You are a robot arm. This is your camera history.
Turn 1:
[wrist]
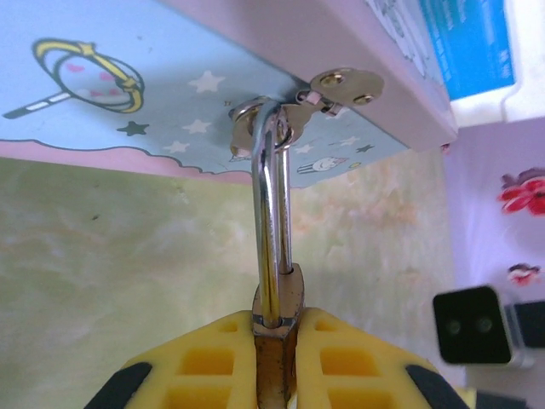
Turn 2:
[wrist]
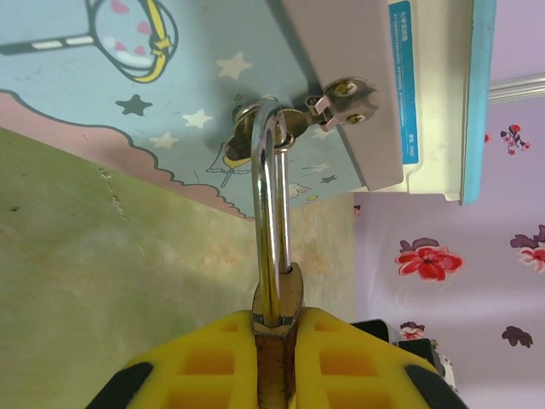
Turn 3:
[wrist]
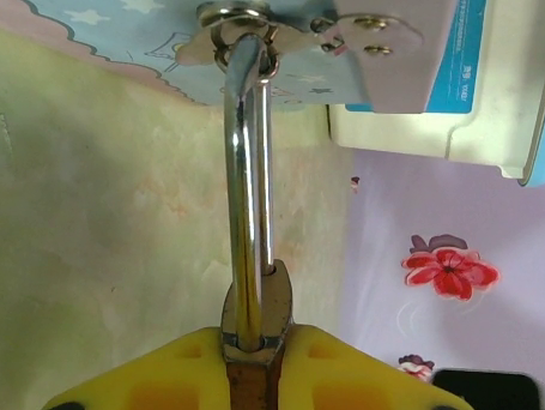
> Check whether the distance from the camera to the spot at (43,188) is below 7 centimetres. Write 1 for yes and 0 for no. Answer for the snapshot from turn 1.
0
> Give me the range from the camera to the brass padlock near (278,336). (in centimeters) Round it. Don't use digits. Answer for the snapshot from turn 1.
seven centimetres
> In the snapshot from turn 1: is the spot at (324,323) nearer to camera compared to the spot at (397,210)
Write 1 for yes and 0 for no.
1
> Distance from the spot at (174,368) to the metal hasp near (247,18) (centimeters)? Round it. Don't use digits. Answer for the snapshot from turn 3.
six centimetres
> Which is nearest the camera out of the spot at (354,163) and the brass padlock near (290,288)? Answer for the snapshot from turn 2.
the brass padlock near (290,288)
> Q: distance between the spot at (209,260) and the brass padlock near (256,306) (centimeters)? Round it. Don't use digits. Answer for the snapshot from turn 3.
ten centimetres
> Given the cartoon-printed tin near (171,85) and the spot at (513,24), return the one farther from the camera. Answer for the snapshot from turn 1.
the spot at (513,24)
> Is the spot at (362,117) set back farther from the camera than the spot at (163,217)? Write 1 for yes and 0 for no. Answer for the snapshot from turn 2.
0
